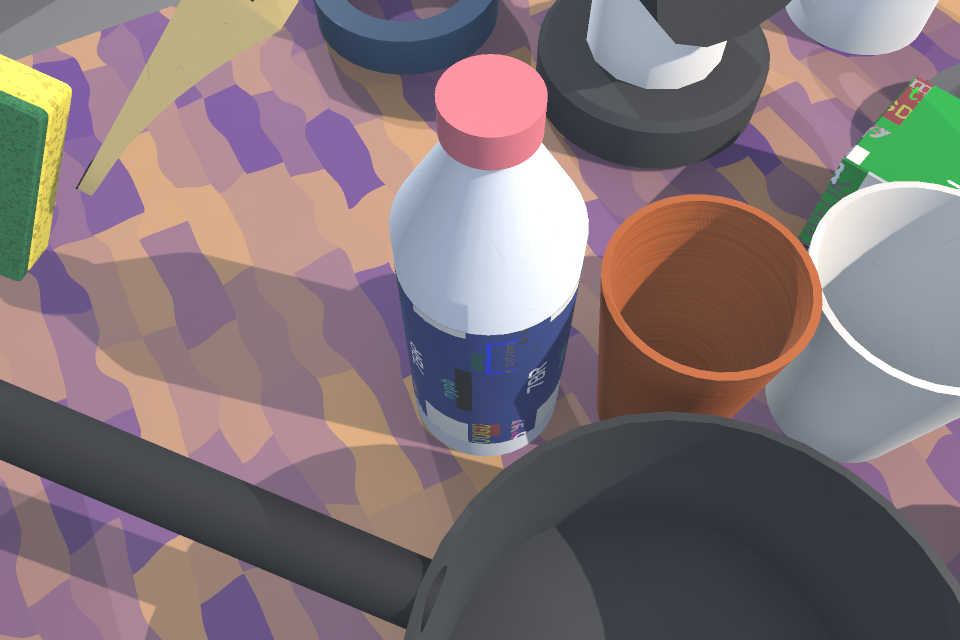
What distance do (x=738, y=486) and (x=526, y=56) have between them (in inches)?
11.28

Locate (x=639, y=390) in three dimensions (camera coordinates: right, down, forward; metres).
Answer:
(0.057, 0.025, 0.306)

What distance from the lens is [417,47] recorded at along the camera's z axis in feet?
1.534

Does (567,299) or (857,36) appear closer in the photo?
(567,299)

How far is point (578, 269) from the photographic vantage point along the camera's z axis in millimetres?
275

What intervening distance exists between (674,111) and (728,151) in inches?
2.00

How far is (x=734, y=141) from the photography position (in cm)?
45.4

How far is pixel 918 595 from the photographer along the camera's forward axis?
0.268 meters

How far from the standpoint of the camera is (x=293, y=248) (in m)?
0.425

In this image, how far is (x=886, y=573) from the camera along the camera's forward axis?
0.280m

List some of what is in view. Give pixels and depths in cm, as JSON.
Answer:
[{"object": "cup", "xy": [890, 313], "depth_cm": 37.2}]

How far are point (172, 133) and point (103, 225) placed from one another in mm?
66

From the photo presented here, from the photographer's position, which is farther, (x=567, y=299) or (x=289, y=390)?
(x=289, y=390)

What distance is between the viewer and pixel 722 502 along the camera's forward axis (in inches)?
12.87

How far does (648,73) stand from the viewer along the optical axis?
42.3cm

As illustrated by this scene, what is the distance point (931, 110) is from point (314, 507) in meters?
0.318

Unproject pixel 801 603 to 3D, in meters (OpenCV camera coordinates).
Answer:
(0.127, 0.112, 0.337)
